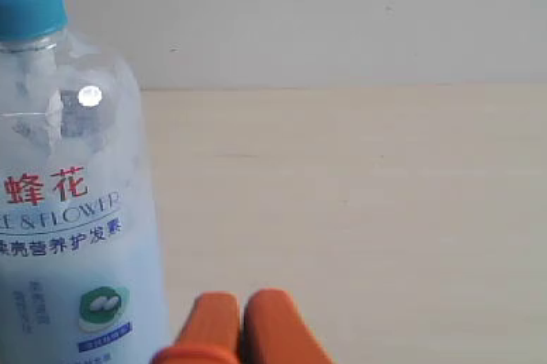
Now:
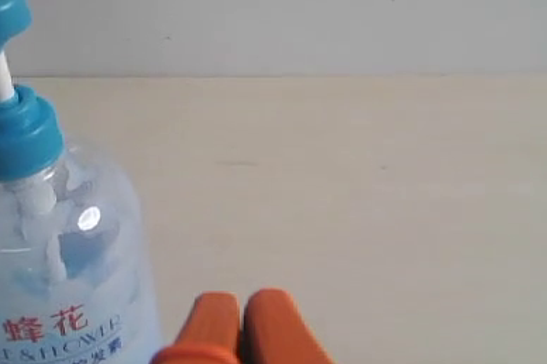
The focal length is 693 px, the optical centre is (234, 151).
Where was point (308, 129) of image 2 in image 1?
[305, 126]
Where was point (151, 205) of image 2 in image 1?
[151, 187]
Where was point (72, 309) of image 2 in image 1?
[72, 171]
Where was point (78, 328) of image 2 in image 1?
[77, 194]
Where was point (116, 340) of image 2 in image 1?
[114, 221]
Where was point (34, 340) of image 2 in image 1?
[34, 203]
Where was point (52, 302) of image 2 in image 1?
[53, 159]
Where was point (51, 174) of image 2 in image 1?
[54, 44]
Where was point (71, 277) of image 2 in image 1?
[71, 136]
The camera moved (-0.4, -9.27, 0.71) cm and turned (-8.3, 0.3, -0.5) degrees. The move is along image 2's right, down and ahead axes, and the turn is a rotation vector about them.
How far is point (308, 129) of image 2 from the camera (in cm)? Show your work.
Same point in image 1: (305, 126)
Lens distortion: small
With the camera's turn undone = (305, 126) rotated by (8.3, -0.3, 0.5) degrees = (303, 25)
Shift in y = 25 − 129 = -104 px
Pixels from centre = 25 − 151 = -126 px
Depth = (focal length × move down − pixels from centre × move ahead) ÷ shift = (693 × (-9.27) − (-126) × 0.71) ÷ (-104) = (-6424.11 − (-89.46)) ÷ (-104) = -6334.65 ÷ (-104) = 60.9 cm
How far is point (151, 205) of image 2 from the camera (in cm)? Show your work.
Same point in image 1: (151, 187)
Lens distortion: small
With the camera's turn undone = (151, 187) rotated by (8.3, -0.3, 0.5) degrees = (147, 86)
Shift in y = 86 − 205 = -119 px
Pixels from centre = 86 − 151 = -65 px
Depth = (focal length × move down − pixels from centre × move ahead) ÷ shift = (693 × (-9.27) − (-65) × 0.71) ÷ (-119) = (-6424.11 − (-46.15)) ÷ (-119) = -6377.96 ÷ (-119) = 53.6 cm
